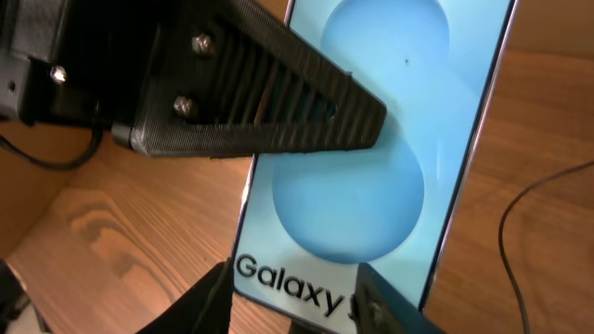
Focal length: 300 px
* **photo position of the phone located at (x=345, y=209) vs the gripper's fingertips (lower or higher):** Higher
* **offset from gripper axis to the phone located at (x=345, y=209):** Right 1.8 centimetres, up 1.5 centimetres
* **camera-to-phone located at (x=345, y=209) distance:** 10.4 centimetres
